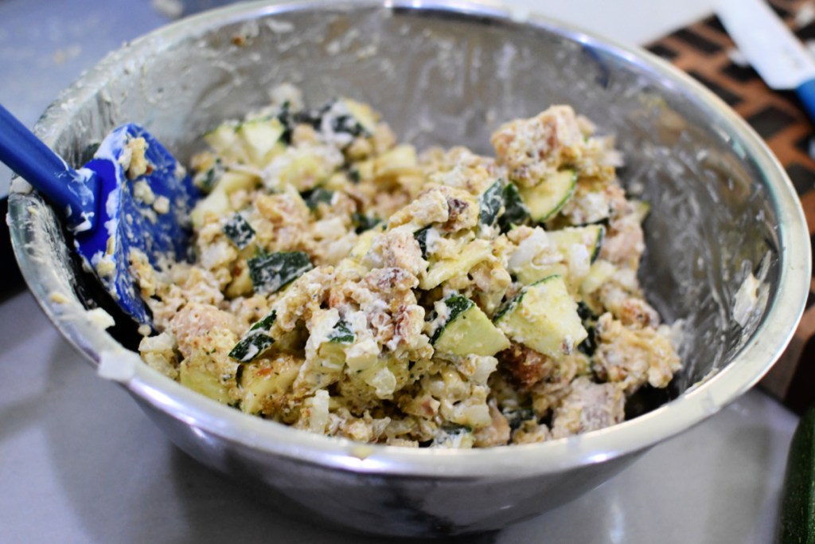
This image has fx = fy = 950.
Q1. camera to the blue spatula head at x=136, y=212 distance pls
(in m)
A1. ~0.324 meters

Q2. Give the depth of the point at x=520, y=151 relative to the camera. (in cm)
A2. ~33.9 centimeters

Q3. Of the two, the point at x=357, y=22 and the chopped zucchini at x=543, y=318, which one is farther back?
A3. the point at x=357, y=22

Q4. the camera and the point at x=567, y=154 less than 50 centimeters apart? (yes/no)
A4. yes

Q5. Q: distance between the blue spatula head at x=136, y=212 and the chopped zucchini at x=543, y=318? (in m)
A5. ~0.142 meters

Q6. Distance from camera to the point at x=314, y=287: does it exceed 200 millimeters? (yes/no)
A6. yes

